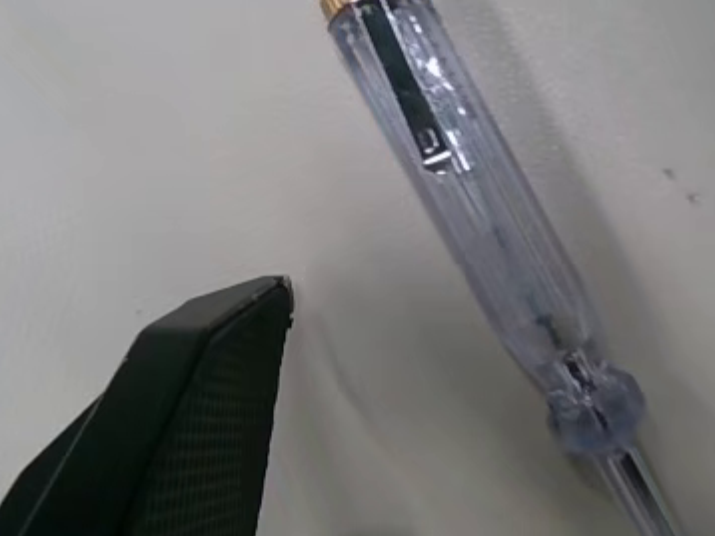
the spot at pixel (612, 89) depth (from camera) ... 0.099 m
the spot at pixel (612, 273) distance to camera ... 0.098 m
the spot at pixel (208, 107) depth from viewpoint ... 0.108 m
